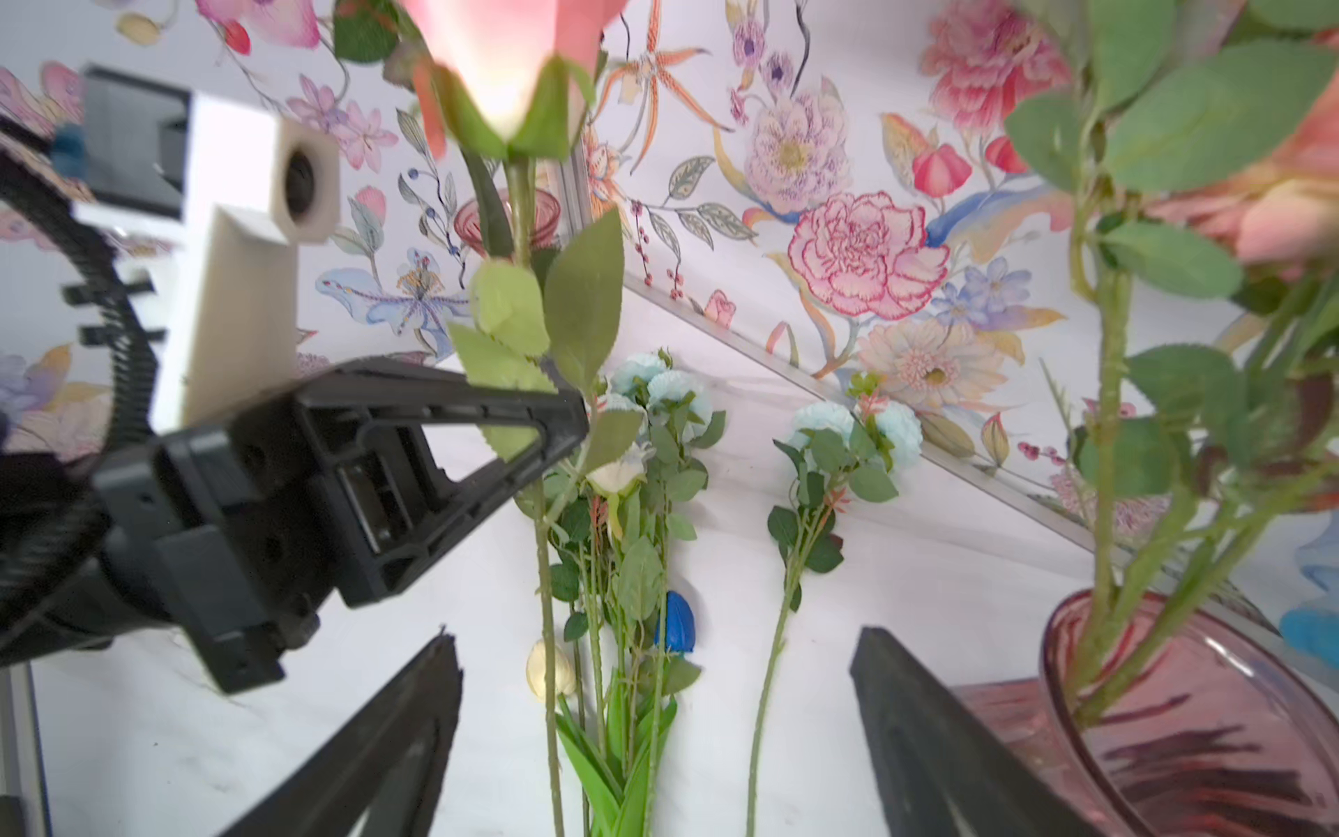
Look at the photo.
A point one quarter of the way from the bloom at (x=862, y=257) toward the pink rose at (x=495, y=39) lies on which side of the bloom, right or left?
left

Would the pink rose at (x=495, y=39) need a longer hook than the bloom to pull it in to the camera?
no

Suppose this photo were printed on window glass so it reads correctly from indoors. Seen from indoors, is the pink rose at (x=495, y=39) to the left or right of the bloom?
left

